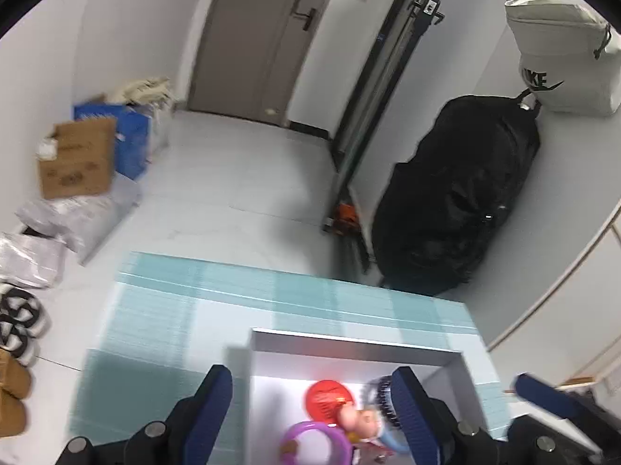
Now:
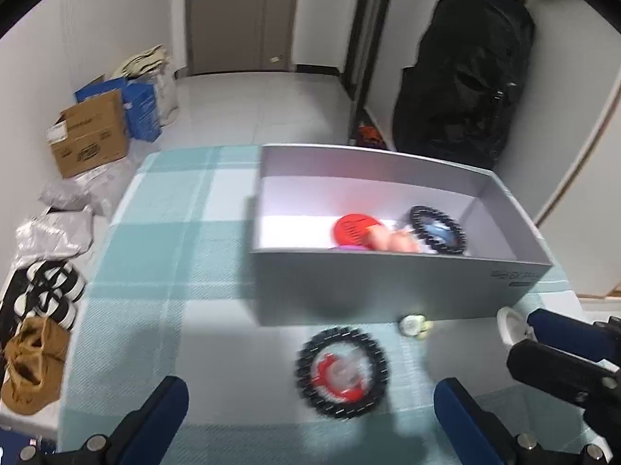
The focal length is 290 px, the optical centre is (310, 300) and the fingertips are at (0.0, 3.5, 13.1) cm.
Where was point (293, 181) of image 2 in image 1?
[279, 356]
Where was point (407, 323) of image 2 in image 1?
out of view
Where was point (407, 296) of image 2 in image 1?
out of view
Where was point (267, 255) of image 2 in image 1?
out of view
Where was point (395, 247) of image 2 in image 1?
[359, 428]
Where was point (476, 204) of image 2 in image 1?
[440, 372]
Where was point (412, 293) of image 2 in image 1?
out of view
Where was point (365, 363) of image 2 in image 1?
out of view
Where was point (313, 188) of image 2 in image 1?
[295, 362]
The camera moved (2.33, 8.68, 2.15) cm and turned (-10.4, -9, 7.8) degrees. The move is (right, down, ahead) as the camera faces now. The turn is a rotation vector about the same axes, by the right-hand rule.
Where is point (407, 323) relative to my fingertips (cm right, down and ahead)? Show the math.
Match in image 1: out of view, so can't triangulate
Depth by eye ≈ 16.8 cm
Right of the camera ≈ 5.9 cm
Down from the camera ≈ 1.3 cm
From the fingertips = (right, down, depth) − fingertips = (5.9, 1.3, 16.8) − (0.0, 3.5, 13.1) = (5.9, -2.2, 3.7) cm
If I closed now, would that point be between the fingertips? no
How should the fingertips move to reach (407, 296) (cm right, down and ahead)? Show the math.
Match in image 1: out of view, so can't triangulate
Depth by eye ≈ 15.1 cm
Right of the camera ≈ 5.3 cm
Down from the camera ≈ -0.2 cm
From the fingertips = (right, down, depth) − fingertips = (5.3, -0.2, 15.1) − (0.0, 3.5, 13.1) = (5.3, -3.7, 2.0) cm
If I closed now, would that point be between the fingertips? no
